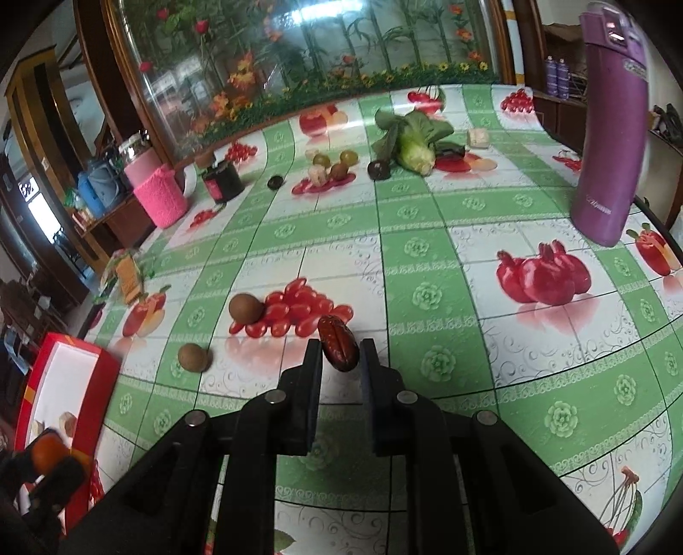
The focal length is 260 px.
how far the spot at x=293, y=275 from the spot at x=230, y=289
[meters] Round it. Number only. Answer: 0.06
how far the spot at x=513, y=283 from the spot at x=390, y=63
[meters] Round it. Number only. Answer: 1.22
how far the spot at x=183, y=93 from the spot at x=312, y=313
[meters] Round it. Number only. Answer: 1.43
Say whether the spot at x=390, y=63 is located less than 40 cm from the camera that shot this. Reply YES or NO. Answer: NO
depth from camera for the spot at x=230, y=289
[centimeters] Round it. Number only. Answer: 23
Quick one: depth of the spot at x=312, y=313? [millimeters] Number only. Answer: 182
